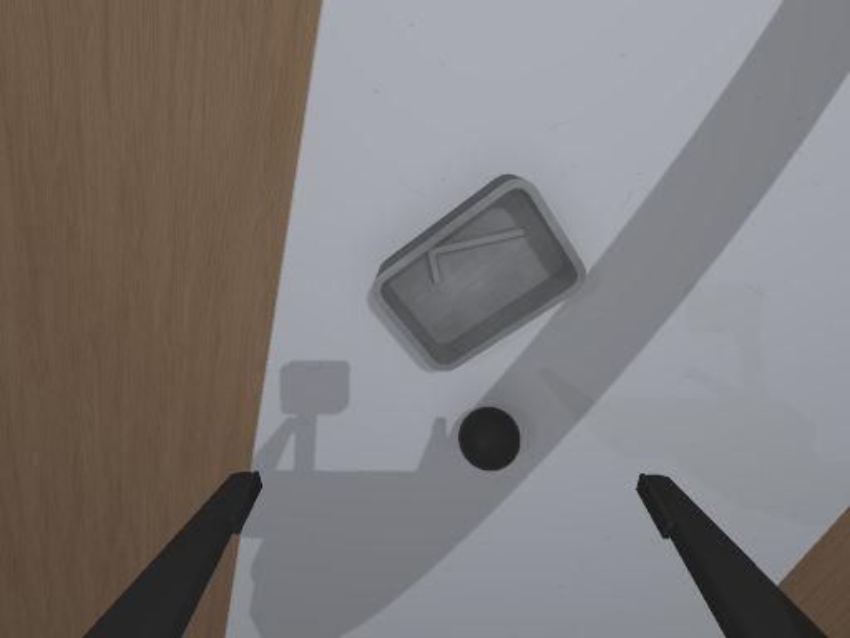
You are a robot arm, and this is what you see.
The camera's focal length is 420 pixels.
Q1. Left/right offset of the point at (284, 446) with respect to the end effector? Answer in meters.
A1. 0.155 to the left

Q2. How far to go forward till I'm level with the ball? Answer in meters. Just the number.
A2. 0.196

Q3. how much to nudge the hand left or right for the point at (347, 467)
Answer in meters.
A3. 0.093 to the left

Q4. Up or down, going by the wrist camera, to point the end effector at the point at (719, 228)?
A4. up

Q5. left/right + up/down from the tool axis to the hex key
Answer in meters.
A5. 0.021 to the right; 0.008 up

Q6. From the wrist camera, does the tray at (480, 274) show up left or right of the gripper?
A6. right

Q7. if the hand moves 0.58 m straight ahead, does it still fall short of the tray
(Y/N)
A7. N

